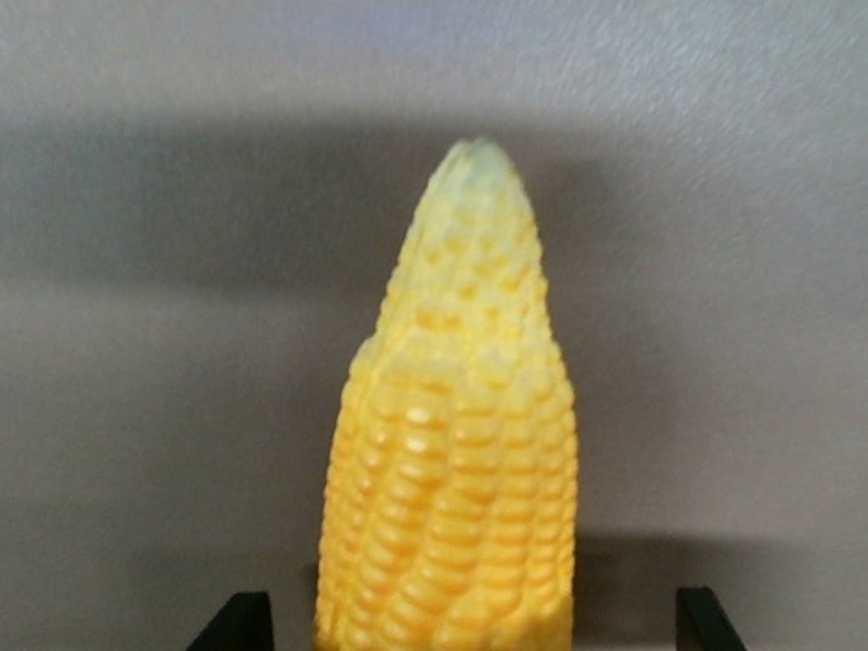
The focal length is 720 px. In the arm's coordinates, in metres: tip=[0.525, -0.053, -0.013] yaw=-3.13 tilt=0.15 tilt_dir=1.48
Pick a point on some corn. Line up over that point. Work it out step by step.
Corn: at (455, 503)
Going straight down, the gripper lands at: (476, 601)
Gap right in the picture ~ 0.002 m
Gap up in the picture ~ 0.049 m
Picture right, in the arm's axes = (cos(yaw), sin(yaw)) = (cos(-3.13), sin(-3.13)) = (-1.000, -0.012)
Picture up, in the arm's axes = (-sin(yaw), cos(yaw)) = (0.012, -1.000)
Move = gap right * picture right + gap up * picture up = 0.002 * (-1.000, -0.012) + 0.049 * (0.012, -1.000) = (-0.001, -0.049) m
Target = tip + move = (0.525, -0.053) + (-0.001, -0.049) = (0.524, -0.102) m
Distance to move = sqrt((-0.001)**2 + (-0.049)**2) = 0.049 m
Lined up before the move (within 0.02 m)? 0.049 >= 0.02, so no
